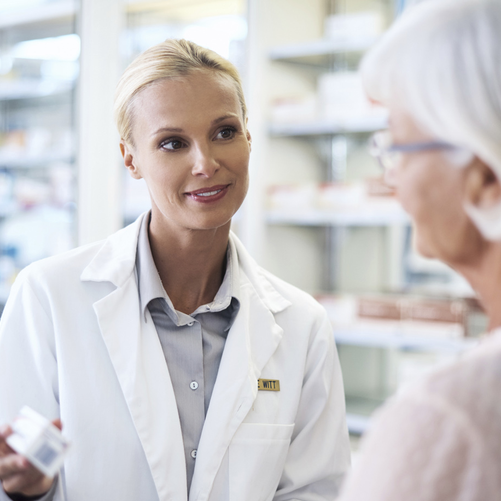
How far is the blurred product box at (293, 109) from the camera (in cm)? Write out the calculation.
Edge pixels: (270, 112), (317, 107)
Physical size ~ 22.4 cm
Size in pixels = sqrt((317 - 270)**2 + (112 - 107)**2) = 47 px
Focal length ~ 720 px
Depth = focal length * physical size / size in pixels = 720 * 22.4 / 47 = 343.1 cm
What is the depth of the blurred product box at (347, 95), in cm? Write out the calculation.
Edge pixels: (319, 111), (385, 111)
Physical size ~ 30.2 cm
Size in pixels = 385 - 319 = 66 px
Depth = focal length * physical size / size in pixels = 720 * 30.2 / 66 = 329.5 cm
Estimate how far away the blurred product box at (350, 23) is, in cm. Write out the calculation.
Edge pixels: (324, 28), (383, 22)
Physical size ~ 27.3 cm
Size in pixels = sqrt((383 - 324)**2 + (28 - 22)**2) = 59 px
Depth = focal length * physical size / size in pixels = 720 * 27.3 / 59 = 333.2 cm
